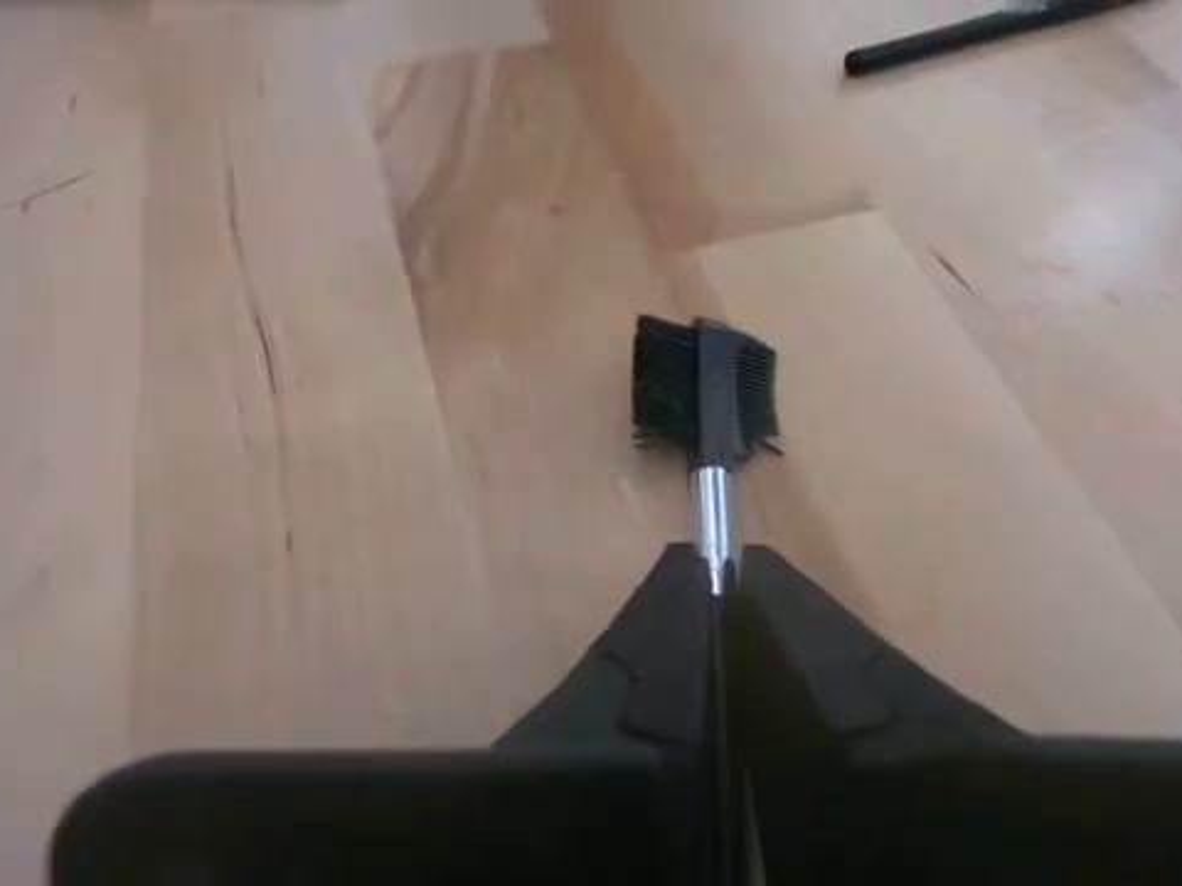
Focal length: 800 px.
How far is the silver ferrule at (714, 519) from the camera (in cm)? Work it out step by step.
True span ≈ 1.5 cm
Edges: (712, 468), (718, 593)
Span in pixels = √((718 - 712)² + (593 - 468)²) = 125 px
Depth = focal length × true span / span in pixels = 800 × 1.5 / 125 = 9.6 cm
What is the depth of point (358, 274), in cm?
10.9
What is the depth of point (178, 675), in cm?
8.1
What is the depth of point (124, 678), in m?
0.080
